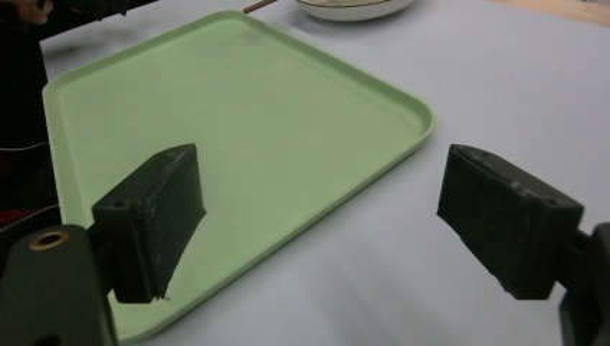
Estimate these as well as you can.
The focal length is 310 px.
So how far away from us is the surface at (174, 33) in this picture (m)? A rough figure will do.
About 0.43m.

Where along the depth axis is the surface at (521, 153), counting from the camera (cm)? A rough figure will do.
About 21cm.

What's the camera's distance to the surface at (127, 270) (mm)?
About 72mm.

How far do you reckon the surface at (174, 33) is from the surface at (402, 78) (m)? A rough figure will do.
About 0.32m.

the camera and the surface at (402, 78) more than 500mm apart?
No.

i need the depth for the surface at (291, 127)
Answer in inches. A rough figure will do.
About 10in.

